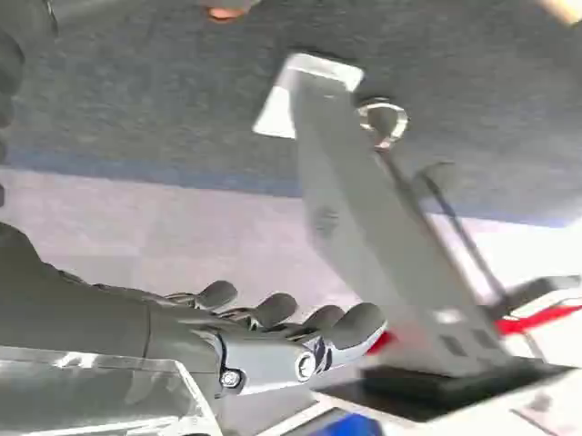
what is distance of the surface at (430, 145) to the camera
[A] 3.4 ft [B] 6.3 ft

B

what is distance of the surface at (345, 252) to the camera
[A] 3.4 ft [B] 1.7 ft

A

what is distance of the surface at (218, 185) to the camera
[A] 3.1 ft [B] 1.0 ft [C] 5.4 ft [D] 1.8 ft

C

what is distance of the surface at (506, 123) to the camera
[A] 6.5 ft [B] 10.5 ft [C] 16.9 ft [D] 27.3 ft

A

what is distance of the surface at (306, 255) to the camera
[A] 12.3 ft [B] 8.1 ft

B

